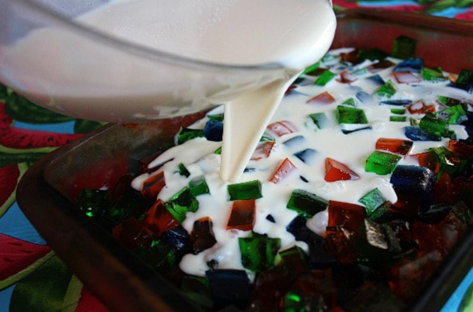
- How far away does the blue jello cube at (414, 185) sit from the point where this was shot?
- 354mm.
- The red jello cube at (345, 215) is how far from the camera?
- 340mm.
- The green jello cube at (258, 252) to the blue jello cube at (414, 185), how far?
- 78mm.
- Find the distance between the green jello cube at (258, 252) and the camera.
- 329mm.
